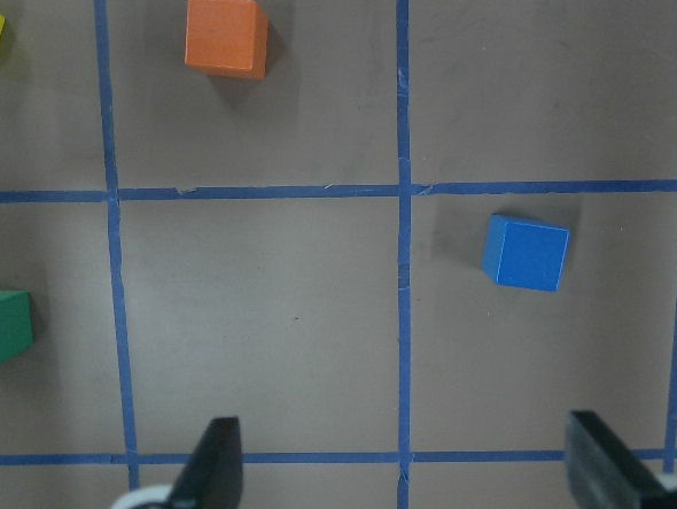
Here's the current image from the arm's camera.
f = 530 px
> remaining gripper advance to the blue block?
9.5 inches
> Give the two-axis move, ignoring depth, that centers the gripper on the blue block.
4.3 inches right / 0.7 inches up
